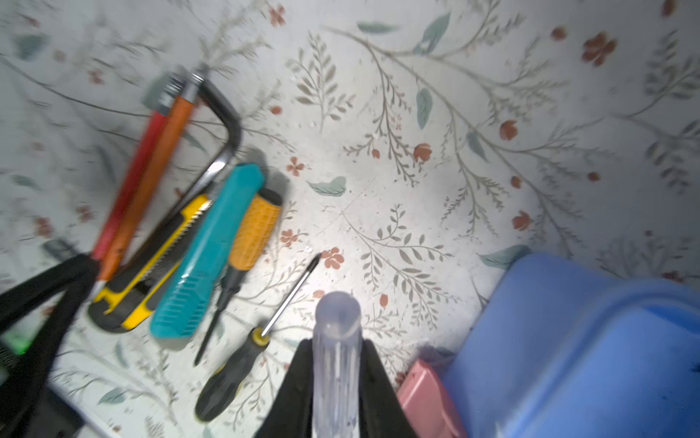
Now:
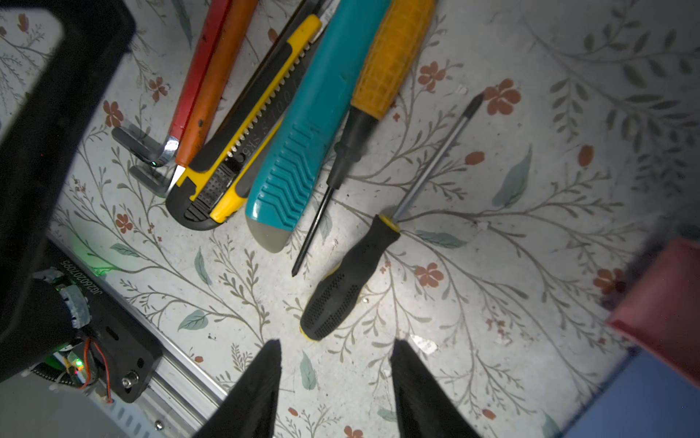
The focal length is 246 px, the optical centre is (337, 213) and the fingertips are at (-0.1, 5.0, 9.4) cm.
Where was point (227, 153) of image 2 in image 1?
[138, 280]
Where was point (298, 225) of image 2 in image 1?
[199, 328]
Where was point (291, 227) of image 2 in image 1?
[190, 333]
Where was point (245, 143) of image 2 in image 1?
[154, 271]
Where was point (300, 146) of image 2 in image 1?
[190, 286]
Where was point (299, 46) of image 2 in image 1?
[189, 216]
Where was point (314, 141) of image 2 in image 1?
[202, 281]
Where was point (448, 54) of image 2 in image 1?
[298, 226]
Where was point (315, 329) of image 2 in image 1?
[203, 415]
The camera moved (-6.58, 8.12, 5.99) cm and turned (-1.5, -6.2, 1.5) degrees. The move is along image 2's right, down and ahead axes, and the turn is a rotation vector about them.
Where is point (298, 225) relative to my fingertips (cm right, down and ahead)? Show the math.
Same point in image 1: (199, 328)
Lens distortion: small, but non-square pixels can throw off triangulation
Estimated depth ≈ 16.3 cm
Right of the camera = (x - centre x) × depth / focal length = (298 - 337) × 16.3 / 246 = -2.6 cm
Down from the camera = (y - centre y) × depth / focal length = (225 - 213) × 16.3 / 246 = 0.8 cm
Offset = (right, down, depth) - fingertips = (-2.6, 0.8, 16.3) - (-0.1, 5.0, 9.4) = (-2.5, -4.2, 6.9) cm
Would the fingertips close on that exact spot? no
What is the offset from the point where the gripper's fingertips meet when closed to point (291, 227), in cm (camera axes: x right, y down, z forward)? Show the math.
Same point in image 1: (190, 333)
Lens distortion: small, but non-square pixels can throw off triangulation
Estimated depth ≈ 15.3 cm
Right of the camera = (x - centre x) × depth / focal length = (291 - 337) × 15.3 / 246 = -2.9 cm
Down from the camera = (y - centre y) × depth / focal length = (227 - 213) × 15.3 / 246 = 0.9 cm
Offset = (right, down, depth) - fingertips = (-2.9, 0.9, 15.3) - (-0.1, 5.0, 9.4) = (-2.8, -4.1, 5.9) cm
Would the fingertips close on that exact spot? no
